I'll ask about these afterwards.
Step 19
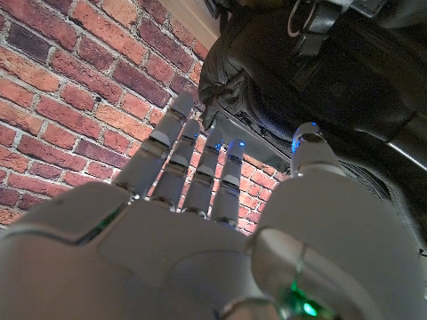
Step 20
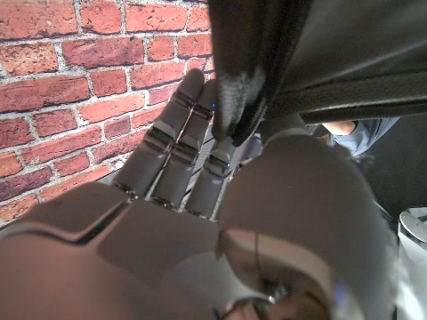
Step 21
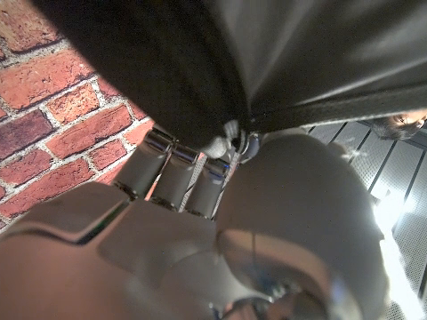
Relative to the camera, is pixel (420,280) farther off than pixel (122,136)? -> Yes.
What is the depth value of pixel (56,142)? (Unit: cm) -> 41.6 cm.
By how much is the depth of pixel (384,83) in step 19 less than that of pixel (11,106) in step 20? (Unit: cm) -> 26.1 cm.
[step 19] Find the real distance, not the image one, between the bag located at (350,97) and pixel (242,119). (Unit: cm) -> 21.8 cm.
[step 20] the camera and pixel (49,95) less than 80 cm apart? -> Yes.
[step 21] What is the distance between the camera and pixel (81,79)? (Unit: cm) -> 38.9 cm.
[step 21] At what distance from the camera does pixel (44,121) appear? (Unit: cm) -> 38.1 cm.
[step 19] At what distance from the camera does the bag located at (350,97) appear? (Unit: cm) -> 15.7 cm.
